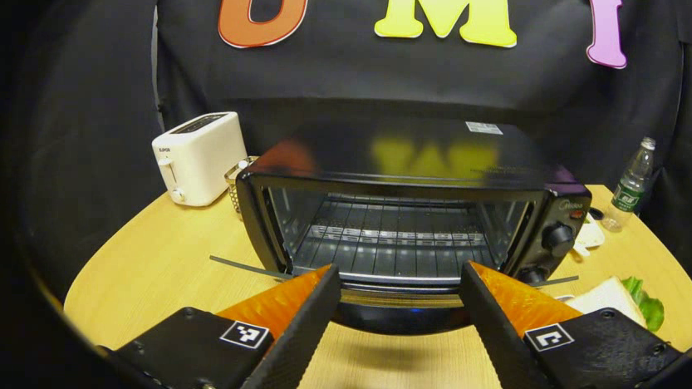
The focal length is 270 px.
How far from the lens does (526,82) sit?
426mm

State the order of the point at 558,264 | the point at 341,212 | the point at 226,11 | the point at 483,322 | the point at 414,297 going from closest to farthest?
the point at 483,322 → the point at 558,264 → the point at 414,297 → the point at 341,212 → the point at 226,11

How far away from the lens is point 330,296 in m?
0.14

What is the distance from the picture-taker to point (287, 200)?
275 mm

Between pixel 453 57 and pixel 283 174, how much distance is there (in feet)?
1.53

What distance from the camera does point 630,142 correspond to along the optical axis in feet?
1.32

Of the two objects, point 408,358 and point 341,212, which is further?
point 341,212

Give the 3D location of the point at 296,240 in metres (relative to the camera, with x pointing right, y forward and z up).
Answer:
(-0.060, 0.306, -0.062)

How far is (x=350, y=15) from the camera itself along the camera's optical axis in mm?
444

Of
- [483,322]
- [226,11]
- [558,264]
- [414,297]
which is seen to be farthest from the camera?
[226,11]

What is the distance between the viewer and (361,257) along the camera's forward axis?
0.997ft

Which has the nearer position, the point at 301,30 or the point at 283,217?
the point at 283,217

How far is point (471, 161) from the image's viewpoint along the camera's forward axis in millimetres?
210

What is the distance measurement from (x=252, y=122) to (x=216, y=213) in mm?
282

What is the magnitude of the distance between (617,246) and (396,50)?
24.10 inches

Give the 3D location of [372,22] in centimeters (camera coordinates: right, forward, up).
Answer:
(3.5, 44.5, 40.3)

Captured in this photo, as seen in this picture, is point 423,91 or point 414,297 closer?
point 414,297

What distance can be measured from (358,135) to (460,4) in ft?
1.45

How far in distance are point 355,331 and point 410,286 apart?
0.09 meters

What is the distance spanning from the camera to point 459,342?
224mm

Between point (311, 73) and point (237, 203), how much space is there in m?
0.34

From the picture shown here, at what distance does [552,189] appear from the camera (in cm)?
16.0

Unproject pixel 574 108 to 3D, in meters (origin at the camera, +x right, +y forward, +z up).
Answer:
(0.530, 0.420, 0.221)
